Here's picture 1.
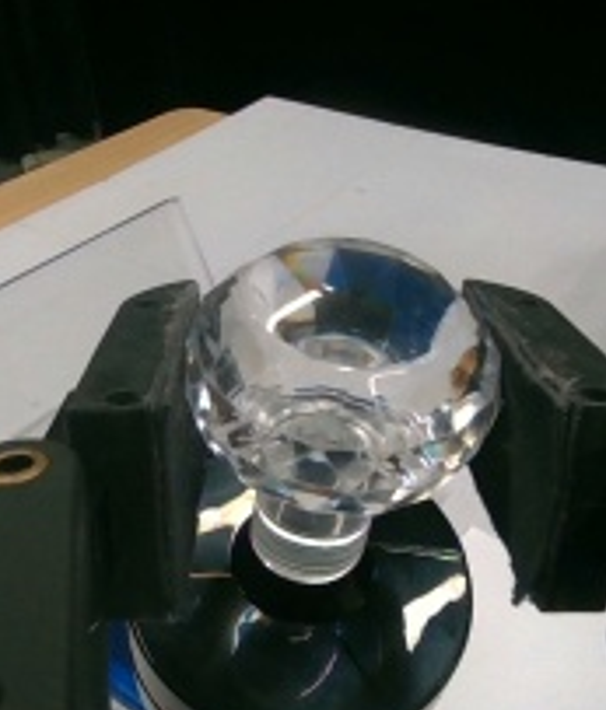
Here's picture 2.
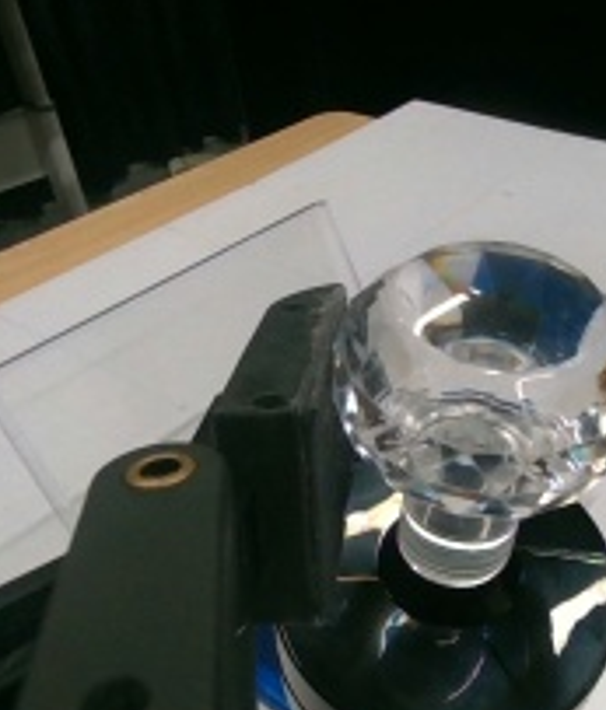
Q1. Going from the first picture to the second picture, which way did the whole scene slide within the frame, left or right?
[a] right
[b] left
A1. [a]

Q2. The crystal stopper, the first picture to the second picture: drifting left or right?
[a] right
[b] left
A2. [a]

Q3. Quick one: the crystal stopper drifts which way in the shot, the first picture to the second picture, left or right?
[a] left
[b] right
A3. [b]

